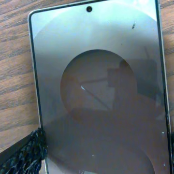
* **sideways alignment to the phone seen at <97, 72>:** 0.005 meters to the left.
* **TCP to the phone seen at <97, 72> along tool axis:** 0.016 meters.
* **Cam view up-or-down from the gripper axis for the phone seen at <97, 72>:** Up.
